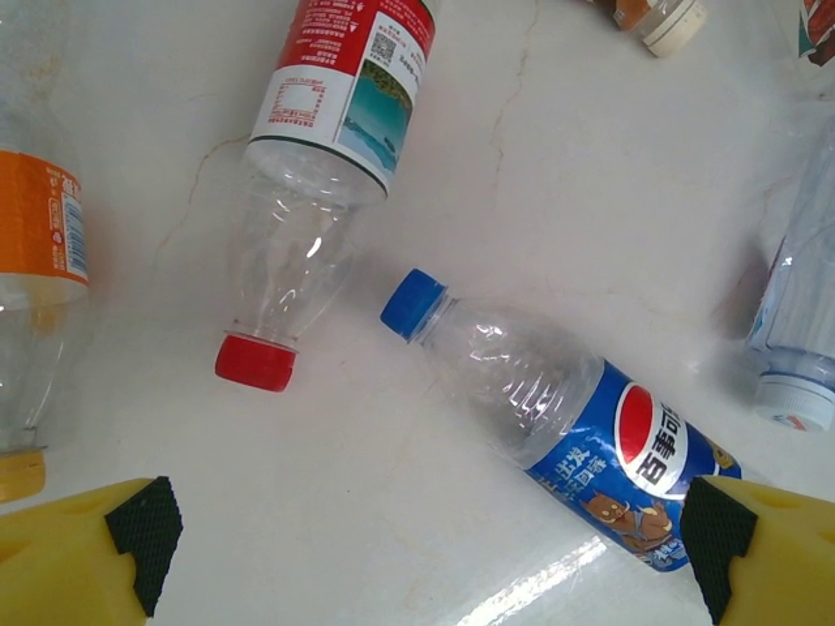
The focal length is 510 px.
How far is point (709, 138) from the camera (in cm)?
30.3
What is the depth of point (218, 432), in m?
0.24
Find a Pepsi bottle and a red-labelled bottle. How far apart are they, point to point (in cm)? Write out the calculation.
Pepsi bottle: pixel (573, 417), depth: about 21.3 cm
Red-labelled bottle: pixel (333, 131), depth: about 21.3 cm
Difference across the image: about 15.5 cm
Depth difference = 21.3 - 21.3 = 0.0 cm
Distance = sqrt(difference across the image^2 + depth difference^2) = sqrt(15.5^2 + 0.0^2) = 15.5 cm
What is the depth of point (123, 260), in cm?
25.1
